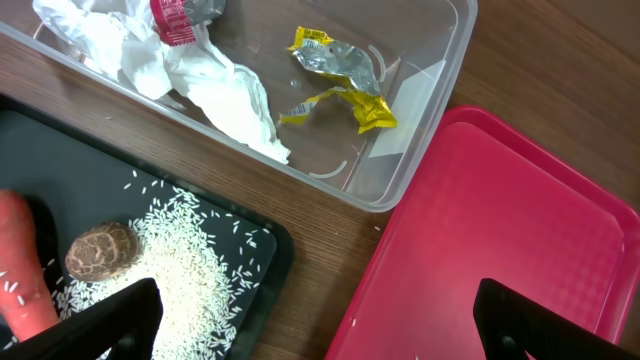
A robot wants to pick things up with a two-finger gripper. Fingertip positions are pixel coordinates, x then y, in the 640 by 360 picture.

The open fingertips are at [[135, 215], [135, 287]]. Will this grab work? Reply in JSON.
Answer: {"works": false, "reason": "slips"}

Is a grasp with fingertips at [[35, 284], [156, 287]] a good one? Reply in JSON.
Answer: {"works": false, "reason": "slips"}

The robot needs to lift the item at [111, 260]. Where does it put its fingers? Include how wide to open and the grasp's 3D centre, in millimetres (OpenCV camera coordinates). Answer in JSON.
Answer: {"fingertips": [[94, 212], [118, 290]], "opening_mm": 65, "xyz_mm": [-170, 55, 255]}

